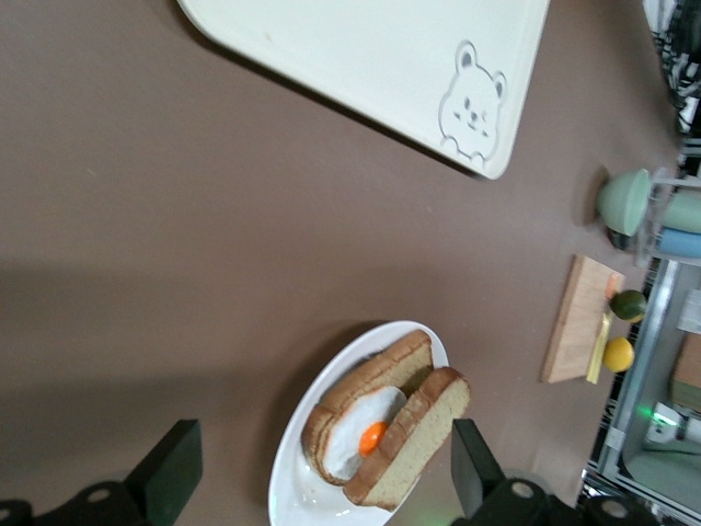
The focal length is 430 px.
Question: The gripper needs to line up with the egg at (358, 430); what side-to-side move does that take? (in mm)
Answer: That's 14mm right.

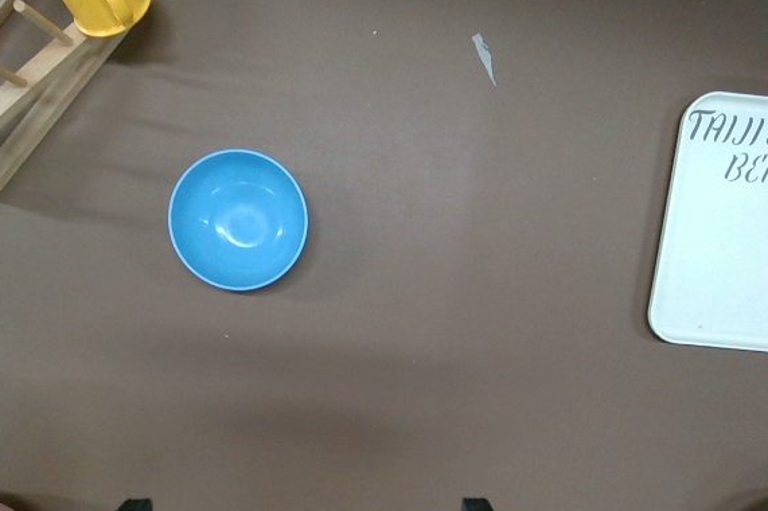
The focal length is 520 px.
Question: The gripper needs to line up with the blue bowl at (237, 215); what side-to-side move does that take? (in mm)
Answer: That's 99mm left.

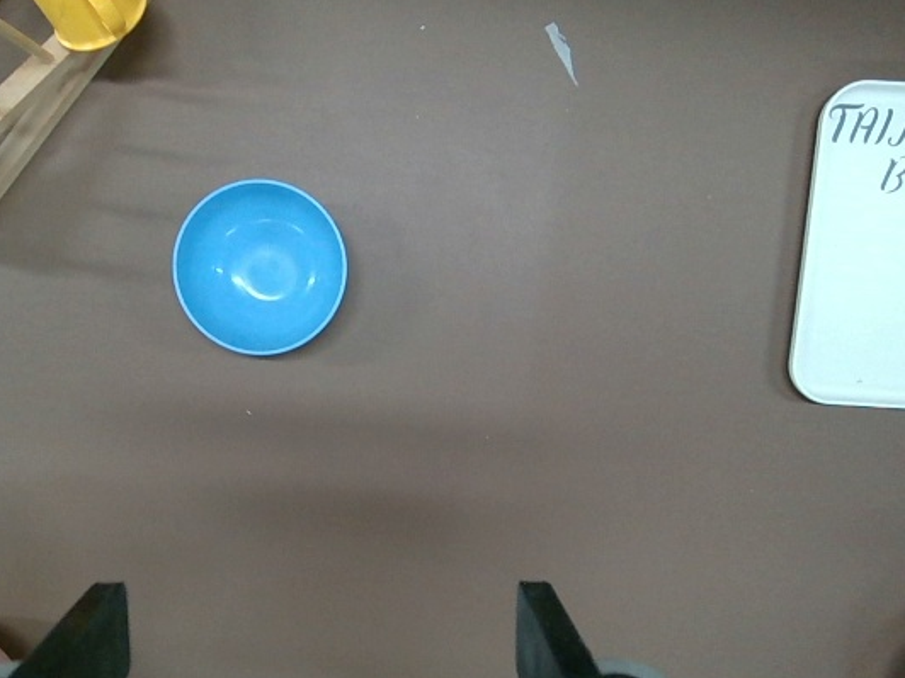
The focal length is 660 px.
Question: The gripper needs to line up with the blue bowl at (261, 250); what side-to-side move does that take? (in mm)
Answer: That's 77mm left.

